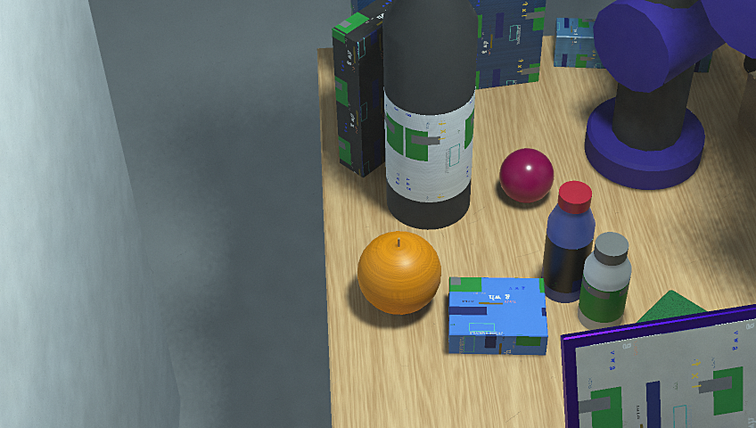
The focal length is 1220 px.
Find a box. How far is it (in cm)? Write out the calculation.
Pixel: (497, 316)
Edge pixels: (448, 316), (546, 316)
Apparent span = 546 - 448 = 98 px
True span ≈ 9.0 cm
Depth = focal length · true span / apparent span = 1220 · 9.0 / 98 = 112.0 cm
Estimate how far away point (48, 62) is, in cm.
120.5
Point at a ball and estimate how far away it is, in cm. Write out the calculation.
Pixel: (526, 175)
Edge pixels: (507, 156), (545, 194)
Apparent span = √((545 - 507)² + (194 - 156)²) = 54 px
True span ≈ 5.5 cm
Depth = focal length · true span / apparent span = 1220 · 5.5 / 54 = 124.3 cm
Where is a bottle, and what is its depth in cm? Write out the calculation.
Pixel: (605, 283)
Edge pixels: (582, 277), (628, 285)
Apparent span = √((628 - 582)² + (285 - 277)²) = 47 px
True span ≈ 4.2 cm
Depth = focal length · true span / apparent span = 1220 · 4.2 / 47 = 109.0 cm
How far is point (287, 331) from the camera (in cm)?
207.3
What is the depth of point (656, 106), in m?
1.235
